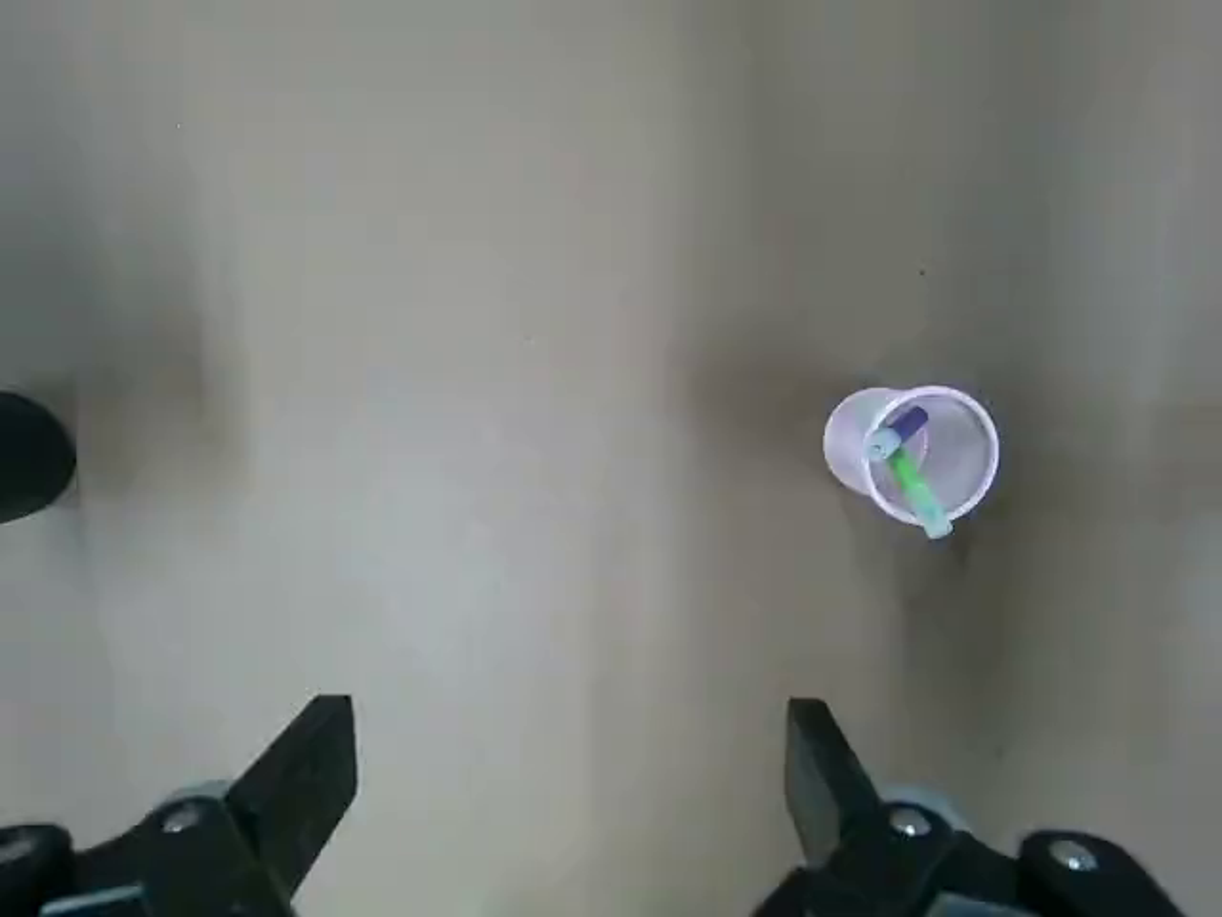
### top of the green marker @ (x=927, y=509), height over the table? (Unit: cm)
11.7

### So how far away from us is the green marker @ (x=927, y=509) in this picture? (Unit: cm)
46.8

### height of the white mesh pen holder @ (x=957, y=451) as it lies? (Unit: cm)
9.2

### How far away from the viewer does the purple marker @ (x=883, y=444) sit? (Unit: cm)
49.1

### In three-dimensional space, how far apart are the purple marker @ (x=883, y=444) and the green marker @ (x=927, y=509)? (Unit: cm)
5.2

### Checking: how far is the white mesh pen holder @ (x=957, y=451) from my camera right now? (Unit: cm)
50.9

